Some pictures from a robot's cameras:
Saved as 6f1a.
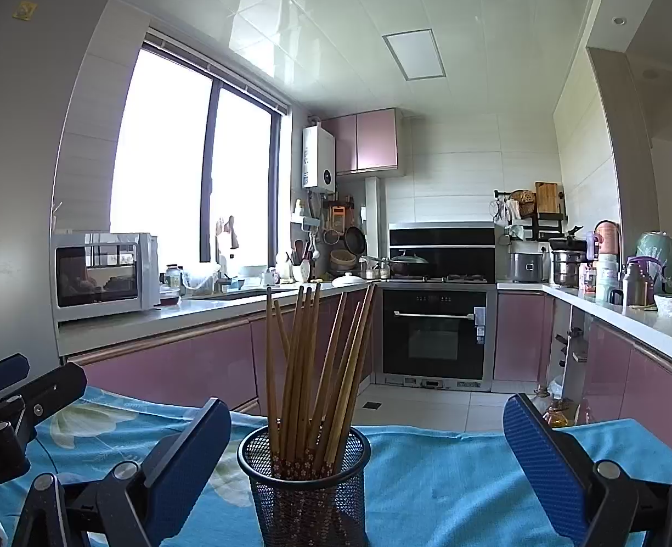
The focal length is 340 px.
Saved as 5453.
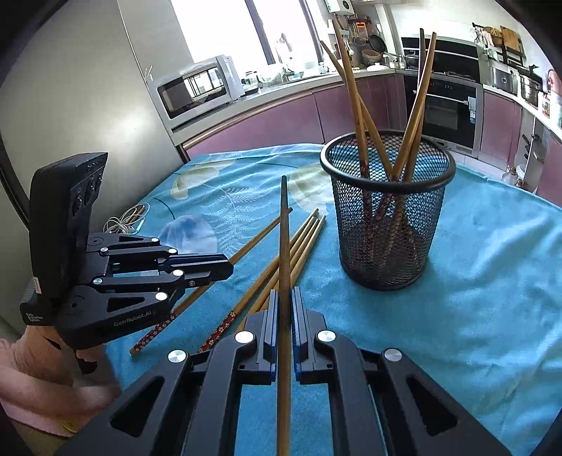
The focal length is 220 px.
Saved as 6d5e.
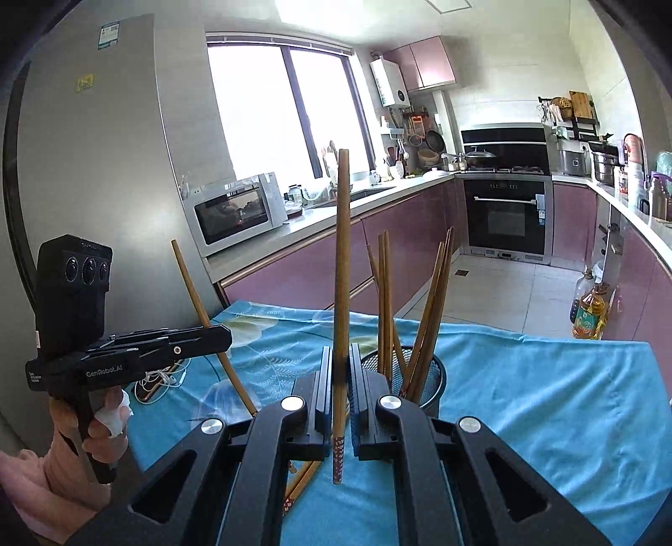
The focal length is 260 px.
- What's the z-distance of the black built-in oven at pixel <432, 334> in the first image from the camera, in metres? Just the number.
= 2.27
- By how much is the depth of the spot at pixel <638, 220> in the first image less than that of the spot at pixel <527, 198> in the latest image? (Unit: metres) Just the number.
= 0.44
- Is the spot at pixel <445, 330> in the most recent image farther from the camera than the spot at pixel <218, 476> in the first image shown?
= yep
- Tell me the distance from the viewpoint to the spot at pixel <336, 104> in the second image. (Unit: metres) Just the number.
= 1.04
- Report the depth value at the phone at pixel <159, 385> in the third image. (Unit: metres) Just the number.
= 0.40
